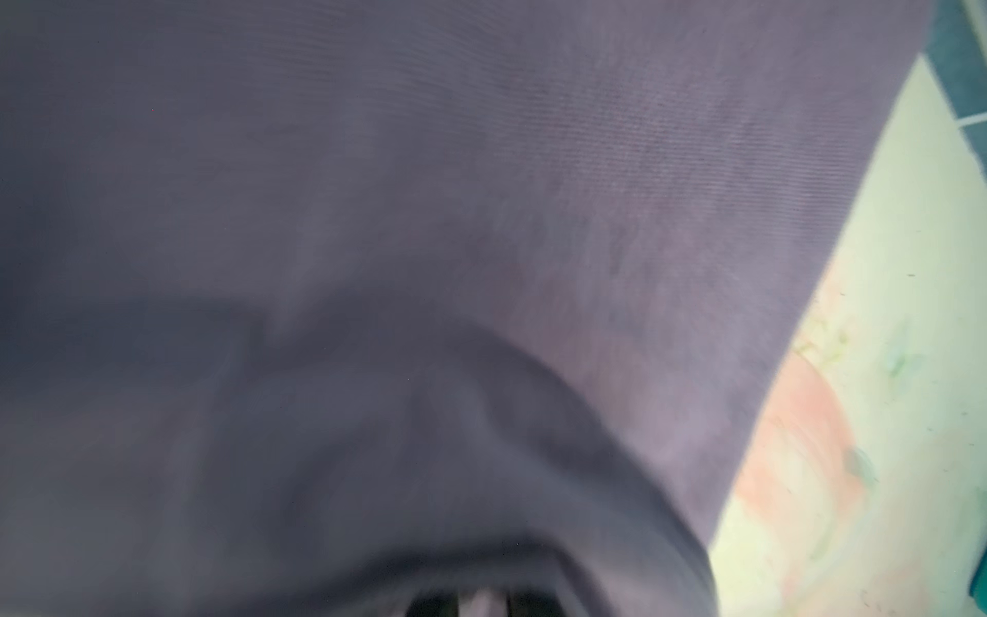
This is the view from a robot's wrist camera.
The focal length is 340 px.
Query: is it lined up with the fabric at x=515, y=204 within 3 centimeters or not
Write 1 for yes and 0 for no.
Result: 0
Query: Along the approach axis only, how far from the fingertips to the fabric, in cm?
Result: approximately 3.8 centimeters
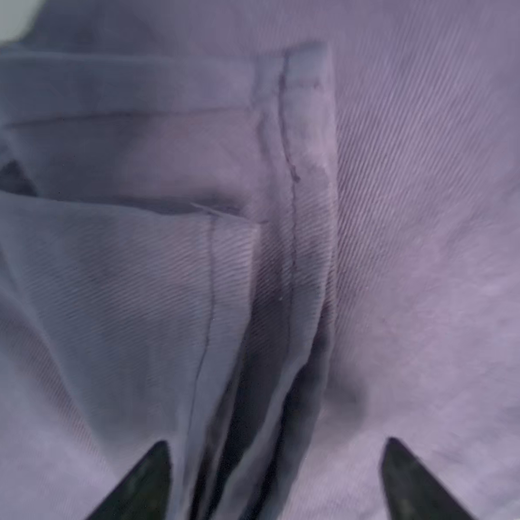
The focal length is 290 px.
Query: Along the approach axis only, how far from the fingertips to the cloth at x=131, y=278, in cm?
Result: approximately 2.7 centimeters
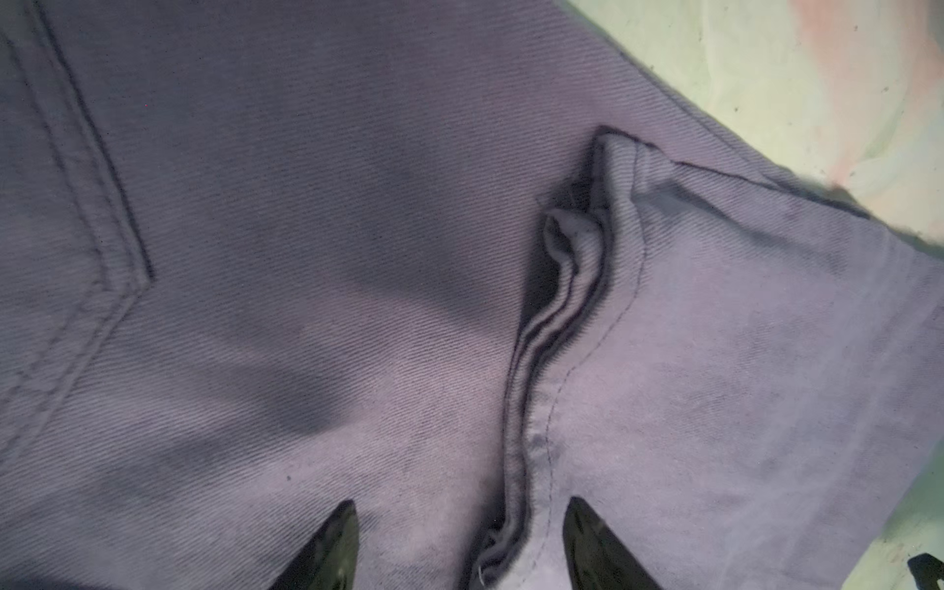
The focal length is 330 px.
Query: Along the approach axis only, how far from the fingertips to the cloth at x=283, y=177, in cm?
Result: approximately 4.3 centimeters
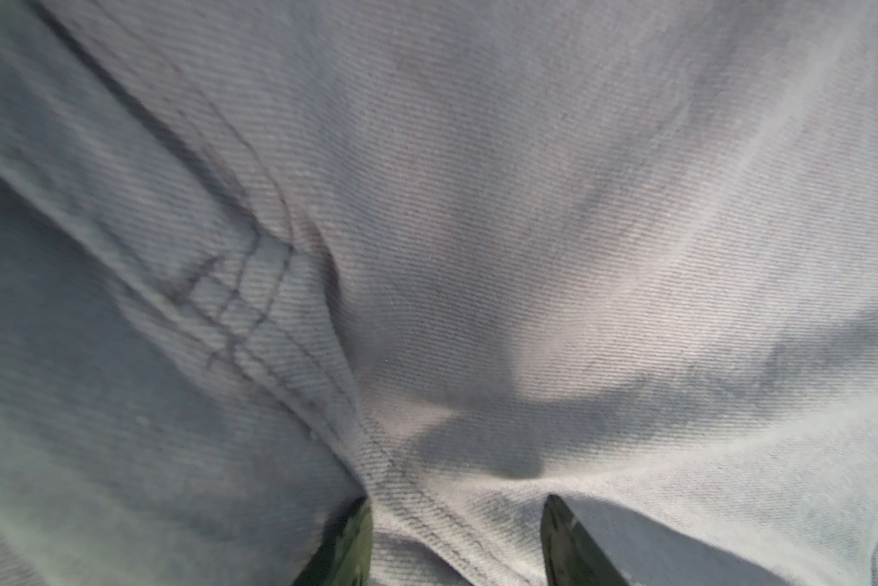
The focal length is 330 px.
Query: Along the approach axis only, how far from the fingertips to the cloth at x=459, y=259, in cm?
Result: approximately 2.6 centimeters
